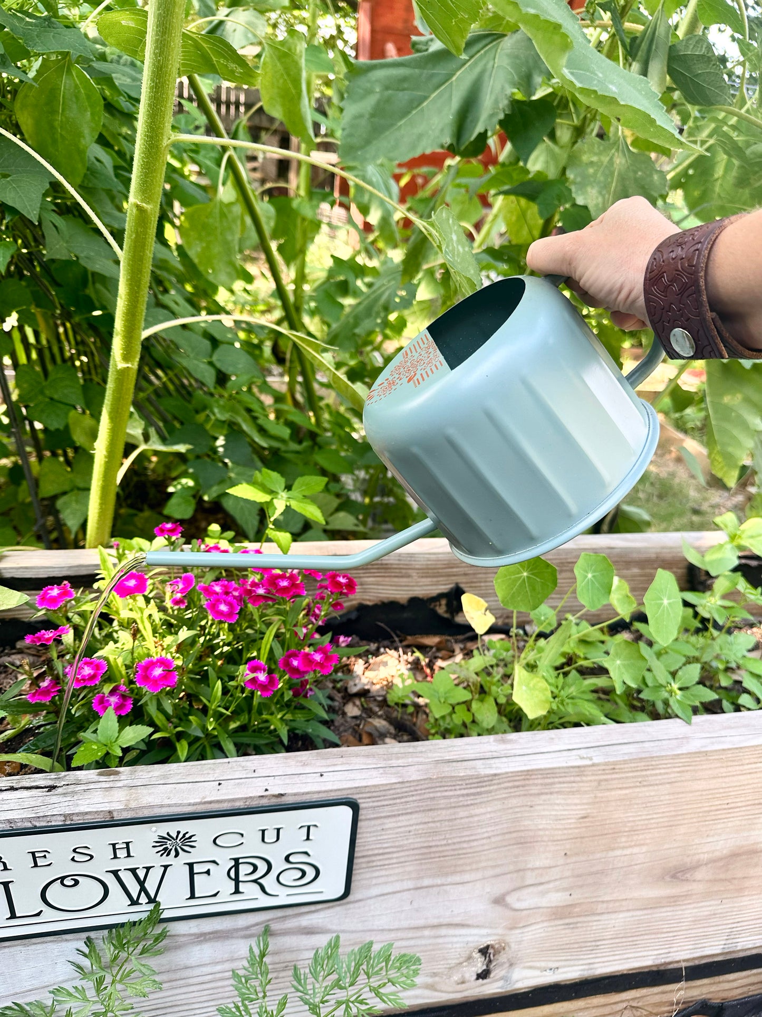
Query: Out of the mint green watering can at (496, 430) and the thick green stem at (264, 239), which one is the farther away?
[A] the mint green watering can [B] the thick green stem
Result: B
Query: Can I get the width of the mint green watering can at (496, 430)?
[A] 0.22 meters [B] 0.13 meters
Result: B
Query: depth check: the watering can handle vs the green leaf at (435, 97), which is farther
[A] the watering can handle [B] the green leaf
Result: B
Query: Let me know the length of the mint green watering can at (496, 430).
[A] 0.14 meters [B] 0.27 meters [C] 1.11 meters [D] 0.55 meters
Result: B
Query: Length of the watering can spout?
[A] 0.16 meters [B] 0.23 meters [C] 0.34 meters [D] 0.11 meters
Result: A
Query: Guess how far the watering can spout is from the lens.
[A] 0.29 meters [B] 0.48 meters
Result: B
Query: how far is the watering can handle at (646, 359) from the watering can spout at (290, 559) in real life
[A] 0.22 meters [B] 0.42 meters
Result: A
